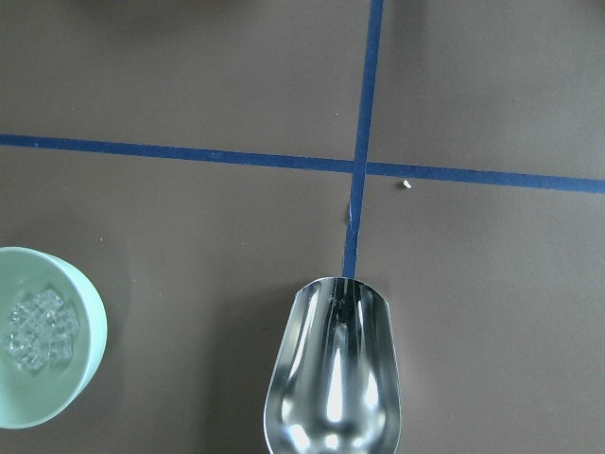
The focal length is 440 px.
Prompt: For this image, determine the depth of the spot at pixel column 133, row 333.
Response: Roughly 374 millimeters from the viewpoint.

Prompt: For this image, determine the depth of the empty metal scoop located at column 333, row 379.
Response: Roughly 321 millimeters from the viewpoint.

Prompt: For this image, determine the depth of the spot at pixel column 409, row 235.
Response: Roughly 346 millimeters from the viewpoint.

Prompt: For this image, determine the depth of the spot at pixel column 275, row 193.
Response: Roughly 361 millimeters from the viewpoint.

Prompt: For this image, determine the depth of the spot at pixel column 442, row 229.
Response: Roughly 343 millimeters from the viewpoint.

